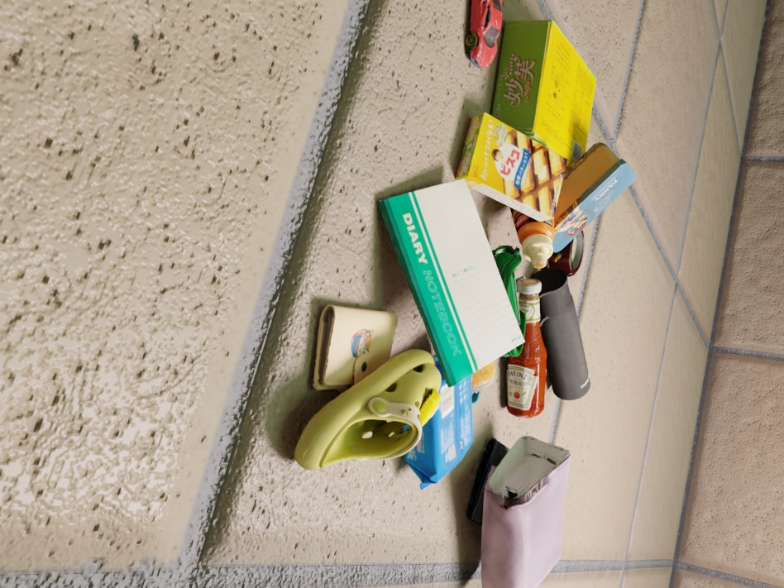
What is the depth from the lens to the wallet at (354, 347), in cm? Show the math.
Edges: (342, 305), (342, 390)
Real size across the view ~ 8.5 cm
Size in the image = 390 - 305 = 85 px
Focal length ~ 760 px
Distance = focal length * real size / size in the image = 760 * 8.5 / 85 = 76.0 cm
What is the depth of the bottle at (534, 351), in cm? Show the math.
Edges: (526, 278), (526, 417)
Real size across the view ~ 20.4 cm
Size in the image = 417 - 278 = 139 px
Distance = focal length * real size / size in the image = 760 * 20.4 / 139 = 111.5 cm
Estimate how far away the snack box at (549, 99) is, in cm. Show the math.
Edges: (552, 20), (553, 151)
Real size across the view ~ 18.3 cm
Size in the image = sqrt((553 - 552)**2 + (151 - 20)**2) = 131 px
Distance = focal length * real size / size in the image = 760 * 18.3 / 131 = 106.2 cm
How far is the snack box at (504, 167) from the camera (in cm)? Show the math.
Edges: (463, 143), (560, 191)
Real size across the view ~ 13.6 cm
Size in the image = sqrt((560 - 463)**2 + (191 - 143)**2) = 108 px
Distance = focal length * real size / size in the image = 760 * 13.6 / 108 = 95.7 cm
